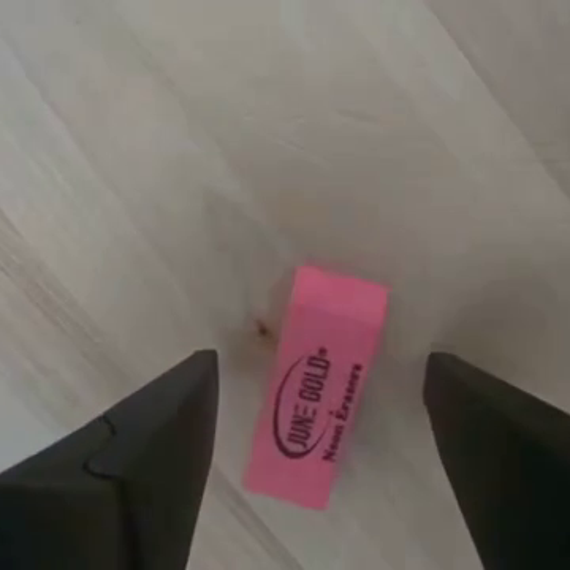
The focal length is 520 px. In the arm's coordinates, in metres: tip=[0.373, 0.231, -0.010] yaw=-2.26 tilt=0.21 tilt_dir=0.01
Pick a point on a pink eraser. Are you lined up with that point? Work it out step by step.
Pink eraser: at (336, 309)
Where the gripper would land: (326, 371)
Offset right in the picture: about 0.001 m
Offset up in the picture: about 0.015 m
Picture right, in the arm's axes = (cos(yaw), sin(yaw)) = (cos(-2.26), sin(-2.26)) = (-0.636, -0.772)
Picture up, in the arm's axes = (-sin(yaw), cos(yaw)) = (0.772, -0.636)
Move = offset right * picture right + offset up * picture up = 0.001 * (-0.636, -0.772) + 0.015 * (0.772, -0.636) = (0.011, -0.010) m
Goal = tip + move = (0.373, 0.231) + (0.011, -0.010) = (0.384, 0.221) m
Distance to move = sqrt(0.011^2 + (-0.010)^2) = 0.015 m
Lined up (within 0.02 m)? 0.015 < 0.02, so yes
